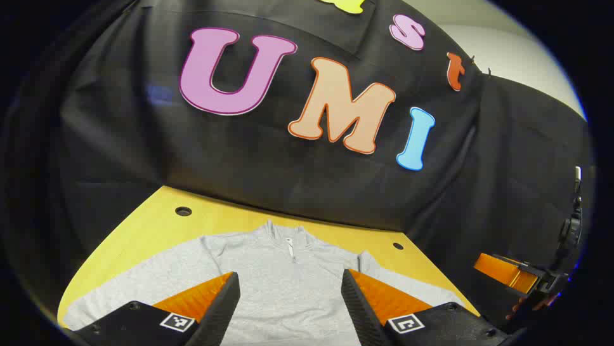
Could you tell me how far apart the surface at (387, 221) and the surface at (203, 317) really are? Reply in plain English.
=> The segment joining the surface at (387, 221) and the surface at (203, 317) has a length of 33.5 inches.
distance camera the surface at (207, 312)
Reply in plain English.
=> From the viewpoint of this photo, the surface at (207, 312) is 2.8 inches away.
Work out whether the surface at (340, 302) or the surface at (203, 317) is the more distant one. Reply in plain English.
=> In this photo, of the surface at (340, 302) and the surface at (203, 317), the more distant one is the surface at (340, 302).
